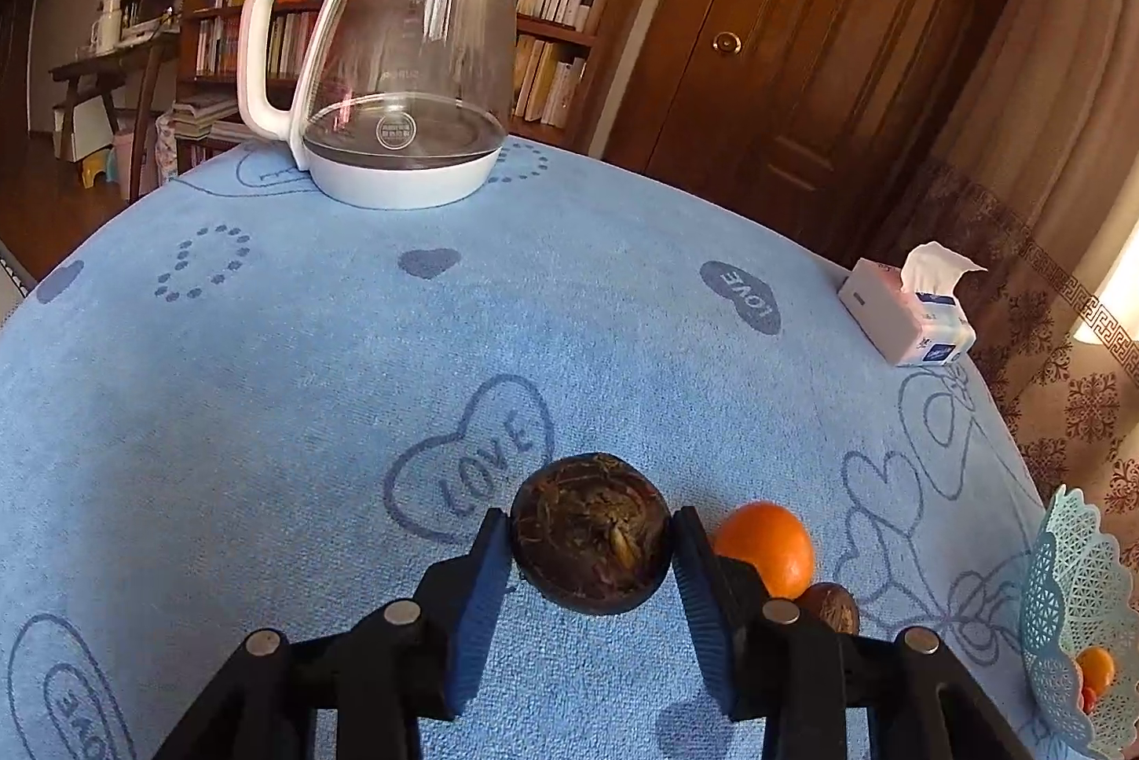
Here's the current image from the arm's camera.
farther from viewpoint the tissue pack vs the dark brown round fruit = tissue pack
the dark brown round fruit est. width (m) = 0.037
